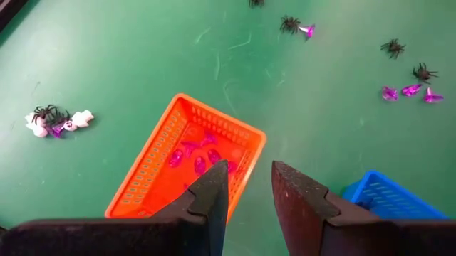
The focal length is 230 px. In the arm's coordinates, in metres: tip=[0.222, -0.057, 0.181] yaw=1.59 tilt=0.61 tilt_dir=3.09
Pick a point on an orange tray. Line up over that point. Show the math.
Orange tray: at (155, 183)
Spot straight below the gripper: (233, 182)
Error right in the image ≈ -0.095 m
Error up in the image ≈ 0.000 m
Image right, in the arm's axes = (cos(yaw), sin(yaw)) = (cos(1.59), sin(1.59)) = (-0.019, 1.000)
Image up, in the arm's axes = (-sin(yaw), cos(yaw)) = (-1.000, -0.019)
Move = error right × image right + error up × image up = -0.095 × (-0.019, 1.000) + 0.000 × (-1.000, -0.019) = (0.002, -0.095) m
Goal = tip + move = (0.222, -0.057) + (0.002, -0.095) = (0.224, -0.152) m
Distance to move = √(0.002² + (-0.095)²) = 0.095 m
Lined up already (within 0.02 m)? 0.095 ≥ 0.02, so no
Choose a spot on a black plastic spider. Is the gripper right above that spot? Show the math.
Black plastic spider: at (422, 73)
Spot straight below the gripper: (233, 182)
Error right in the image ≈ 0.272 m
Error up in the image ≈ 0.151 m
Image right, in the arm's axes = (cos(yaw), sin(yaw)) = (cos(1.59), sin(1.59)) = (-0.019, 1.000)
Image up, in the arm's axes = (-sin(yaw), cos(yaw)) = (-1.000, -0.019)
Move = error right × image right + error up × image up = 0.272 × (-0.019, 1.000) + 0.151 × (-1.000, -0.019) = (-0.156, 0.269) m
Goal = tip + move = (0.222, -0.057) + (-0.156, 0.269) = (0.066, 0.212) m
Distance to move = √((-0.156)² + 0.269²) = 0.311 m
Lined up (within 0.02 m)? 0.311 ≥ 0.02, so no
